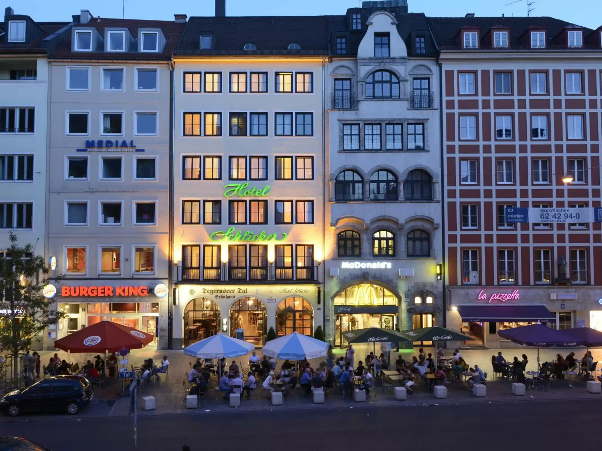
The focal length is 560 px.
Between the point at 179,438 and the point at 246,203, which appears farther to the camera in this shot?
the point at 246,203

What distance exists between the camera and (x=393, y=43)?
36.3 m

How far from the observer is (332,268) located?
34.9 m

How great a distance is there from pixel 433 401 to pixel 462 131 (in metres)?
19.7

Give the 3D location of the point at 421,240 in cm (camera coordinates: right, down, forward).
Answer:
(777, 100, 3599)

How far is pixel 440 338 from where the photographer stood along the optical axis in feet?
84.2

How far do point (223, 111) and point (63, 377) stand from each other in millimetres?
19968

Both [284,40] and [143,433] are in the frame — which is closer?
[143,433]

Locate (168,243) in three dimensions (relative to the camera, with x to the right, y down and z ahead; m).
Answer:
(-8.39, 1.16, 35.10)

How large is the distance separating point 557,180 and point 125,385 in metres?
28.3

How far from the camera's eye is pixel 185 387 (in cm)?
2508

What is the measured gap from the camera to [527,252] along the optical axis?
35.5m

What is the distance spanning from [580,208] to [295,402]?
62.3 feet

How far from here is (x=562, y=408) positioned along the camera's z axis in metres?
21.2

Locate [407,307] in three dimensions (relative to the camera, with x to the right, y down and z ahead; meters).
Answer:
(6.73, 5.19, 35.26)

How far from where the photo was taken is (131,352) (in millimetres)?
33597

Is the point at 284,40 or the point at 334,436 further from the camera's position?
the point at 284,40

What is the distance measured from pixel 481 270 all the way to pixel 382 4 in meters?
21.2

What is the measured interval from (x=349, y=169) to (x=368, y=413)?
18.5 meters

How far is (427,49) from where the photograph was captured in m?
36.7

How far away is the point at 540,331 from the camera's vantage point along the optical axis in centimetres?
2546
